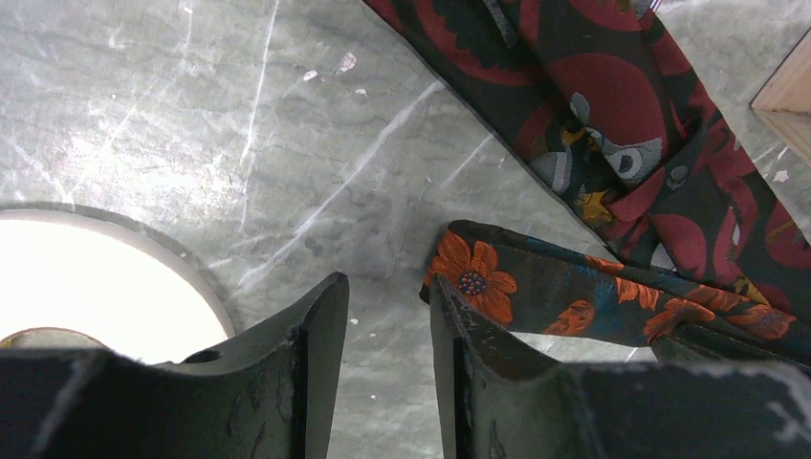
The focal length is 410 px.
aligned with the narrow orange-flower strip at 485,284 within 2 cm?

no

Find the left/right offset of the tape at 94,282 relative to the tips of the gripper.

left 3.9 in

